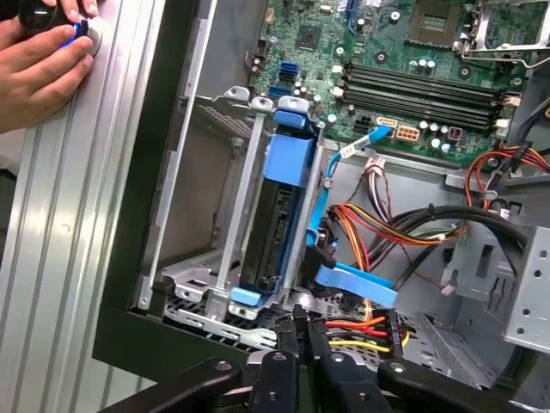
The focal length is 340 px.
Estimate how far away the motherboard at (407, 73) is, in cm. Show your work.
Actual size ≈ 23.8 cm
Edge pixels: (258, 44), (519, 95)
Size in the image = √((519 − 258)² + (95 − 44)²) = 266 px
Distance = focal length × actual size / size in the image = 340 × 23.8 / 266 = 30.4 cm
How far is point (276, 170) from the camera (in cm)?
19.4
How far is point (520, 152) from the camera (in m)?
0.260
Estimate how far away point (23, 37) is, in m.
0.360
